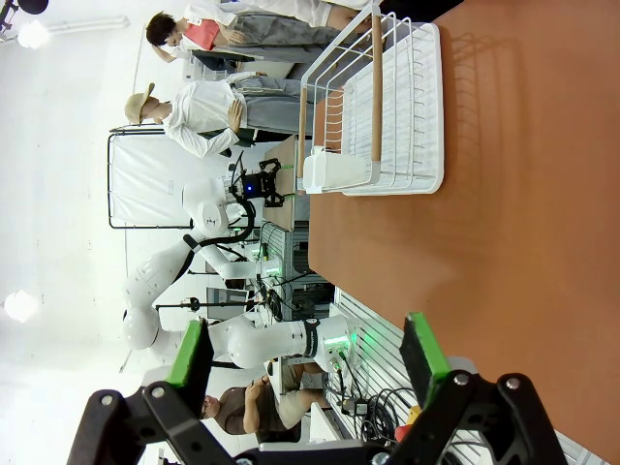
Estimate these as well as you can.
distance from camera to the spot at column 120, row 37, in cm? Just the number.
283

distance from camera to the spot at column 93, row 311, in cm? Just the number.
310

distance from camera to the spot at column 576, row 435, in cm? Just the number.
27

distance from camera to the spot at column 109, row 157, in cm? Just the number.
294

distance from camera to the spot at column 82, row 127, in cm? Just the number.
285

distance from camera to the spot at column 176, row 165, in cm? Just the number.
314

